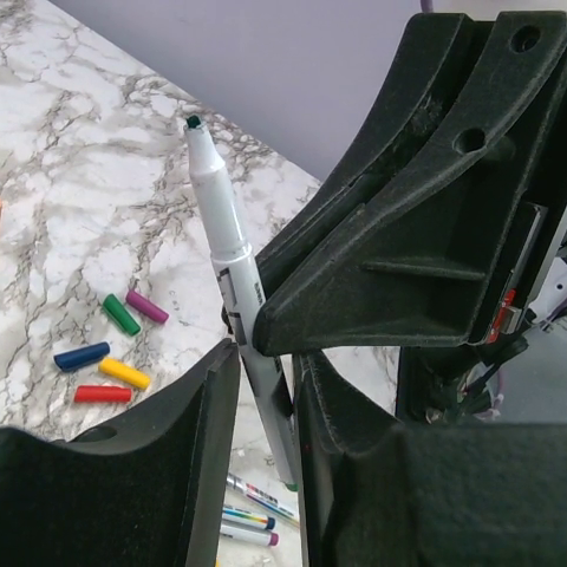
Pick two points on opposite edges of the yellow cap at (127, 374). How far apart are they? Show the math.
Actual size ≈ 4.1 cm
Edges: (100, 362), (148, 383)
Apparent size = √((148 − 100)² + (383 − 362)²) = 52 px
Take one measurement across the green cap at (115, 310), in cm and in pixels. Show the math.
Actual size ≈ 4.0 cm
Edges: (105, 299), (136, 332)
Apparent size = √((136 − 105)² + (332 − 299)²) = 45 px
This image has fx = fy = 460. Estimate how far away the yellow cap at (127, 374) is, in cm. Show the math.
Distance = focal length × actual size / apparent size = 460 × 4.1 / 52 = 36.3 cm
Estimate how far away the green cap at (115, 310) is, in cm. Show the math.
Distance = focal length × actual size / apparent size = 460 × 4.0 / 45 = 40.9 cm
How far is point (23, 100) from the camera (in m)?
0.519
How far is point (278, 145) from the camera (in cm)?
76.3
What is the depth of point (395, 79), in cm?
15.3
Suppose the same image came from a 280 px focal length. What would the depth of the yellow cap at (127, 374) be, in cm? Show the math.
Distance = focal length × actual size / apparent size = 280 × 4.1 / 52 = 22.1 cm
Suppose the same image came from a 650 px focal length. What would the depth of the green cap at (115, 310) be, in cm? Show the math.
Distance = focal length × actual size / apparent size = 650 × 4.0 / 45 = 57.8 cm
